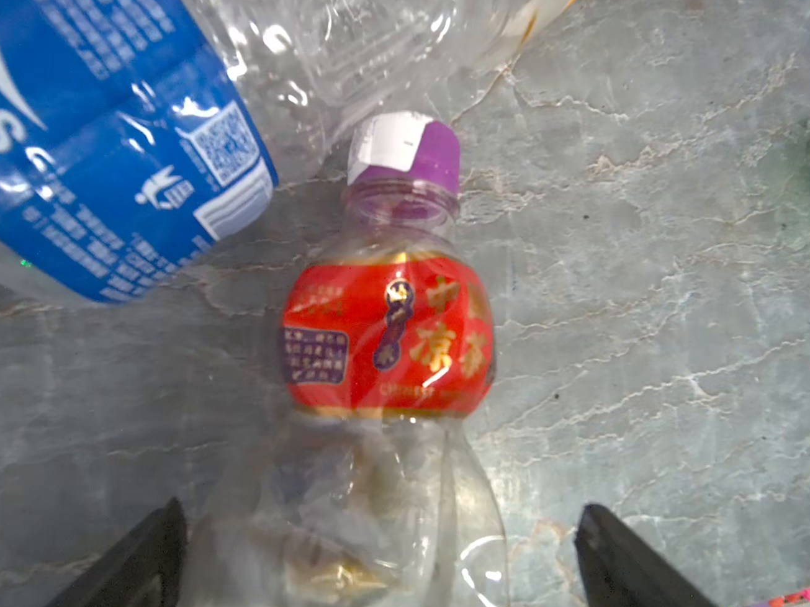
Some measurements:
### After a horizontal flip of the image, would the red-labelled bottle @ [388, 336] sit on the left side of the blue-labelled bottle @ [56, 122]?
yes

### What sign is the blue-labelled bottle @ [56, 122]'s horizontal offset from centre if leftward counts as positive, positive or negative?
positive

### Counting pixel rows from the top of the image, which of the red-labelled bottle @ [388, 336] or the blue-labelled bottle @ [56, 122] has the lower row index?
the blue-labelled bottle

